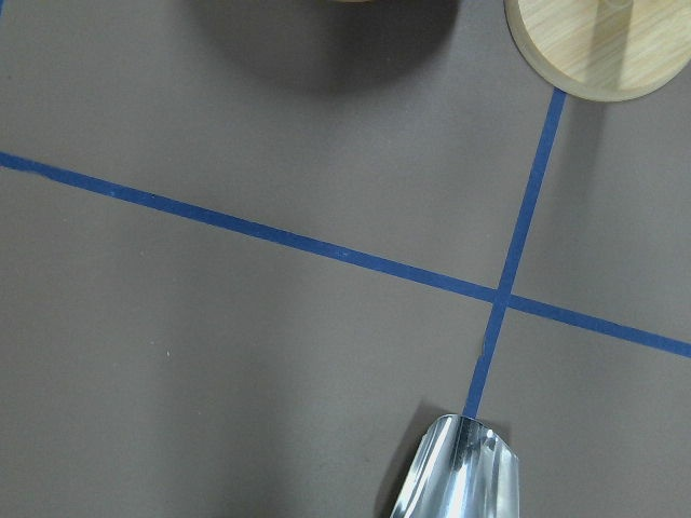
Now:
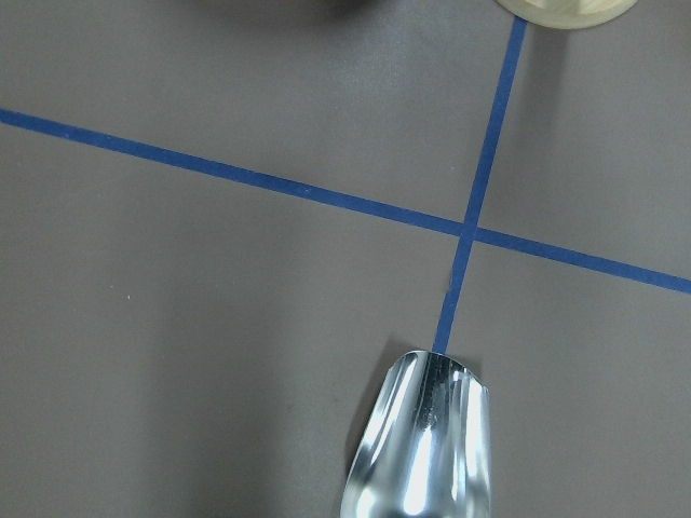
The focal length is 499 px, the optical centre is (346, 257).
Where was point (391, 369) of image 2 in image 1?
[427, 432]
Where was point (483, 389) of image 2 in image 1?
[512, 455]
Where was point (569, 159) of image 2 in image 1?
[603, 229]
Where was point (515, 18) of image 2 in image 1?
[554, 90]
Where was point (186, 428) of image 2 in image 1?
[219, 484]
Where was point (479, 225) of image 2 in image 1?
[513, 292]
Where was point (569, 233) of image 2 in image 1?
[601, 303]
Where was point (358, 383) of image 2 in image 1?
[389, 444]
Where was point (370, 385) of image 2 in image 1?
[401, 447]
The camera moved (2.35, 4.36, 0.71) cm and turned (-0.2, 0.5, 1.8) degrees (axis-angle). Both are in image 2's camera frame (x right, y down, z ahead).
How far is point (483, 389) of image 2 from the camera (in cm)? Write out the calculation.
In image 1: (512, 455)
Lens distortion: small
Without the rotation = (512, 455) rotated by (0.2, -0.5, -1.8) degrees = (513, 447)
Parallax in y = 447 - 389 = 58 px
Pixels from centre = 447 - 257 = 190 px
Depth = (focal length · move down - pixels from centre · move ahead) / parallax = (499 · 4.36 - 190 · 0.71) / 58 = (2175.64 - 134.9) / 58 = 2040.74 / 58 = 35.2 cm
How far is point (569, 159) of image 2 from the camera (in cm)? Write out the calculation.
In image 1: (603, 229)
Lens distortion: small
Without the rotation = (603, 229) rotated by (0.2, -0.5, -1.8) degrees = (597, 219)
Parallax in y = 219 - 159 = 60 px
Pixels from centre = 219 - 257 = -38 px
Depth = (focal length · move down - pixels from centre · move ahead) / parallax = (499 · 4.36 - (-38) · 0.71) / 60 = (2175.64 - (-26.98)) / 60 = 2202.62 / 60 = 36.7 cm
